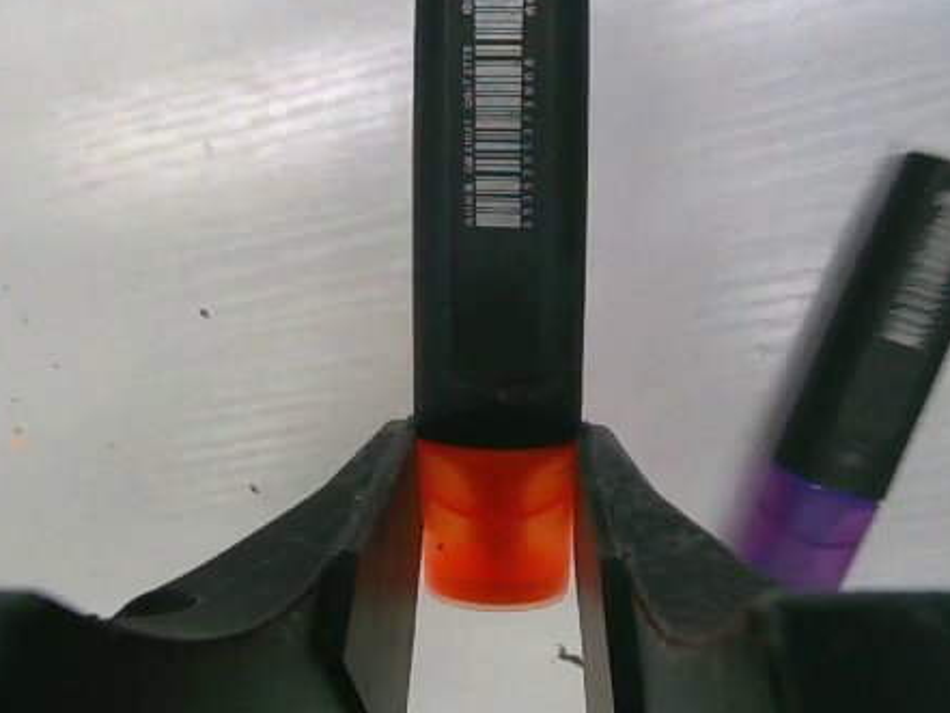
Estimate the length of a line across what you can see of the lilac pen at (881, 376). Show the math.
Physical size ≈ 2.4 cm
Endpoints: (816, 349), (927, 396)
Apparent size = √((927 - 816)² + (396 - 349)²) = 121 px
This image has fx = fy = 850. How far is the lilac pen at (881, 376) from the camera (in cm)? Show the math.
Depth = focal length · physical size / apparent size = 850 · 2.4 / 121 = 16.9 cm
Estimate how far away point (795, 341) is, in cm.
18.8
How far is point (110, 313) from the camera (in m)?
0.193
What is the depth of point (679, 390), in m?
0.193
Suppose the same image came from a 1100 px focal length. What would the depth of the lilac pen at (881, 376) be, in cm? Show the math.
Depth = focal length · physical size / apparent size = 1100 · 2.4 / 121 = 21.8 cm
